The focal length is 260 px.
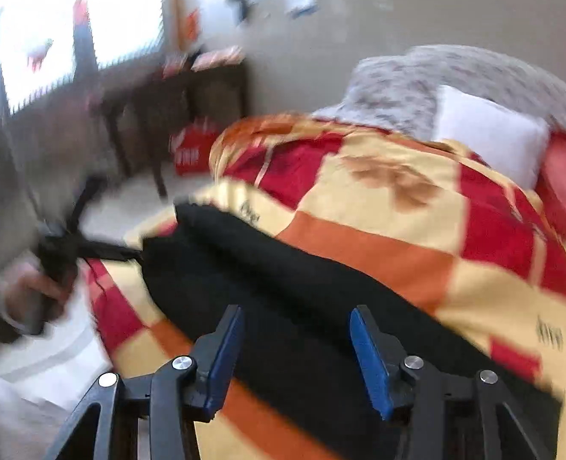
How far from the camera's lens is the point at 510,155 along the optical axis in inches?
21.62

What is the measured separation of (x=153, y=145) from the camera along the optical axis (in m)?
1.376

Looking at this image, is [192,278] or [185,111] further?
[185,111]

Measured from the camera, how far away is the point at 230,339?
3.77 inches

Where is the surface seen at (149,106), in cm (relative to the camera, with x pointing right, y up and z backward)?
(-78.4, 73.5, -128.5)

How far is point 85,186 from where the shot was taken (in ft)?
0.730

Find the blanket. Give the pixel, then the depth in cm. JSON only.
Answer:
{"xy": [419, 216], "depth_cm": 34.4}

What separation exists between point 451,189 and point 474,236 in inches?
5.72

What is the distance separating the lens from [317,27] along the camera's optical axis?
3.843 ft

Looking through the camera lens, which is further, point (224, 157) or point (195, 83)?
point (195, 83)

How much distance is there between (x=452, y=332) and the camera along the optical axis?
0.686 feet

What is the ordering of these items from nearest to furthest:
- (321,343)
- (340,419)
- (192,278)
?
(340,419) < (321,343) < (192,278)

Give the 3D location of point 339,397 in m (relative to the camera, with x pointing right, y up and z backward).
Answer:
(0.049, -0.147, -0.195)

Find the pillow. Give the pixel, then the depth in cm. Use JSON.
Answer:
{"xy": [491, 139], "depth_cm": 57.9}

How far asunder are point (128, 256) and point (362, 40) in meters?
1.398

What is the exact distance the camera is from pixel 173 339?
0.881 ft

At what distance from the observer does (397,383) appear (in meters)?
0.066

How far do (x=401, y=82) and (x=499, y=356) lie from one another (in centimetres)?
97.8

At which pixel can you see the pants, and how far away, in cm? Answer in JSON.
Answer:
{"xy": [291, 306], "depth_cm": 25.9}

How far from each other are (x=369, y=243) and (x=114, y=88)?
92.17 inches
